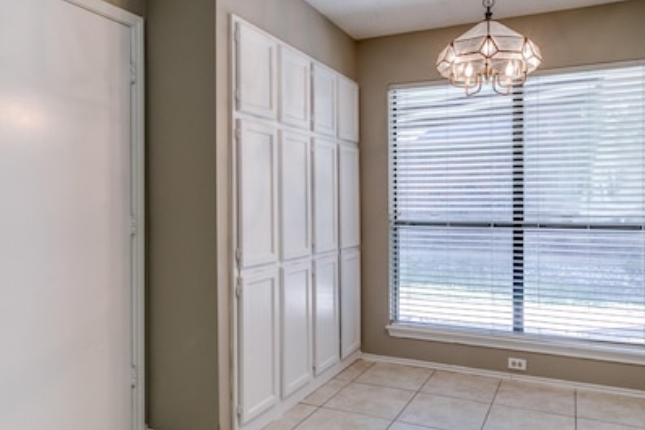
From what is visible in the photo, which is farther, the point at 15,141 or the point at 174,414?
the point at 174,414

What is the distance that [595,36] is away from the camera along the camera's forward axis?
3.18 m

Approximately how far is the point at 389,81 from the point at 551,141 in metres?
1.33

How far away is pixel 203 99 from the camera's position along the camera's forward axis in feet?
8.22

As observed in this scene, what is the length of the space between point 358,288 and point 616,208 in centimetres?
198

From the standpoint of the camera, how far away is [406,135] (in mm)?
3842

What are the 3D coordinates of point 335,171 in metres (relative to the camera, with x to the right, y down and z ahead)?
(0.10, -0.33, 3.62)

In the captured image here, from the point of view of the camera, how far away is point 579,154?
3.24m

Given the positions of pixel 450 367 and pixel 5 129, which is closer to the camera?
pixel 5 129

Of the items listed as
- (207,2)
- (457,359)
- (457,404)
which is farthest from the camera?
(457,359)

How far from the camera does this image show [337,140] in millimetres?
3629

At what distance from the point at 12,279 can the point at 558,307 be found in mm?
3219

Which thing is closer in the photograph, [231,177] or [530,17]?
[231,177]

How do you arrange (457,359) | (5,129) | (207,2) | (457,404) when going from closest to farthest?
1. (5,129)
2. (207,2)
3. (457,404)
4. (457,359)

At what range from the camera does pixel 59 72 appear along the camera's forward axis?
228cm

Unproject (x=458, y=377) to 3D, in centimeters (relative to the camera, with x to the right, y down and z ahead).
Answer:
(101, 120, 356)

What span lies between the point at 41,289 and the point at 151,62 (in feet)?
4.16

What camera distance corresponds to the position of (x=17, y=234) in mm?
2132

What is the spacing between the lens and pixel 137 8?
8.60 feet

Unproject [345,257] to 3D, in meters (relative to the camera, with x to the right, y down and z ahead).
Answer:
(0.18, 0.32, 3.77)

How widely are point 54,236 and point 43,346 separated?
488mm

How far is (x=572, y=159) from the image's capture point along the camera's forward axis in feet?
10.7

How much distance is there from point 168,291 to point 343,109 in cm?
191
